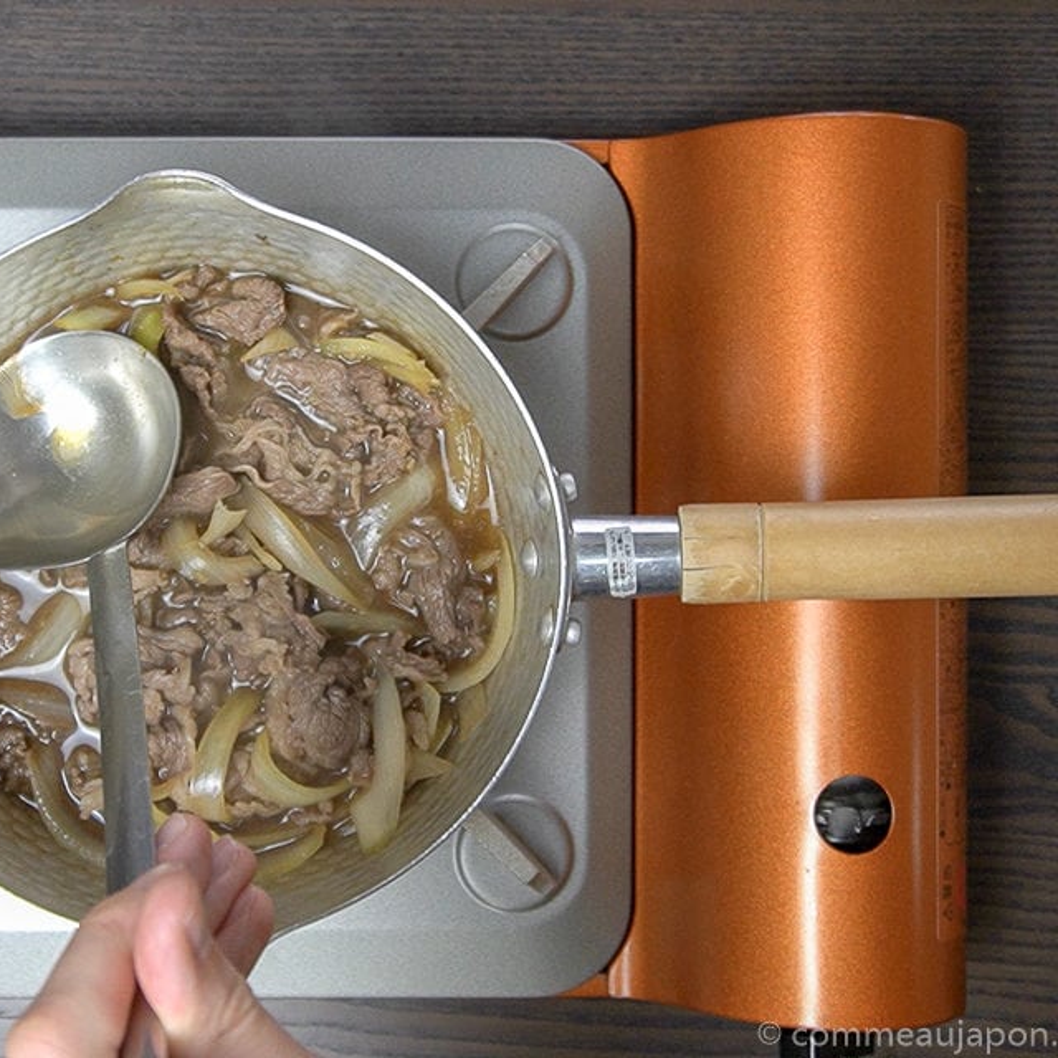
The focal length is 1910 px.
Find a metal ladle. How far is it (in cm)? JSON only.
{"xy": [66, 509], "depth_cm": 52.8}
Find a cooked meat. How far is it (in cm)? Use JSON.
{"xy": [356, 412], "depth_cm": 55.0}
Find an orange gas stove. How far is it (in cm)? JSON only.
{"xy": [799, 690], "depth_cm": 51.8}
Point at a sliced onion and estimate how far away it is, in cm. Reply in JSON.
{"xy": [386, 772], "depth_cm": 53.7}
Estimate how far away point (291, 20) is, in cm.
59.4
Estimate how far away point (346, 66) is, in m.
0.59
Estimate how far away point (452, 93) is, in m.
0.59
